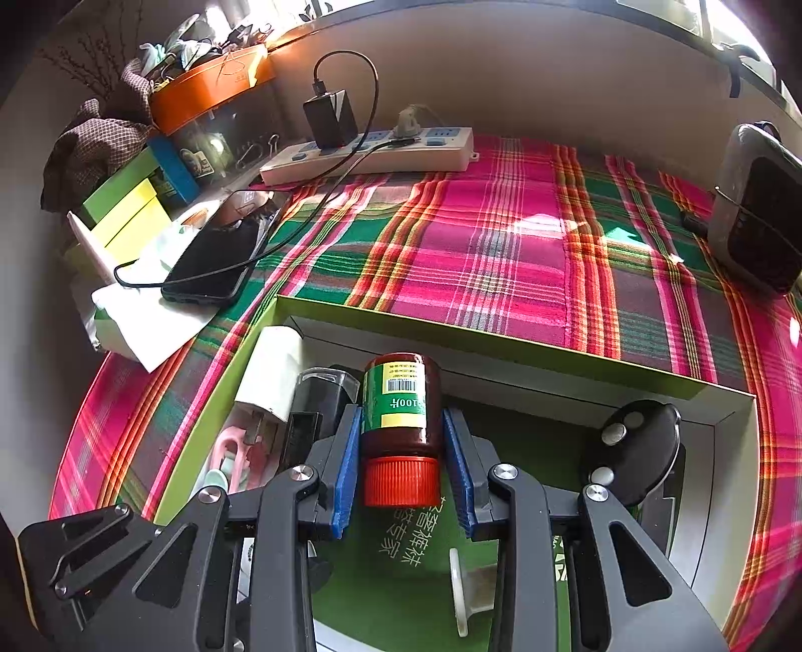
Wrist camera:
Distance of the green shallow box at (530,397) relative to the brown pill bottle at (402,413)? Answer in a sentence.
The actual distance between the brown pill bottle at (402,413) and the green shallow box at (530,397) is close to 59 millimetres.
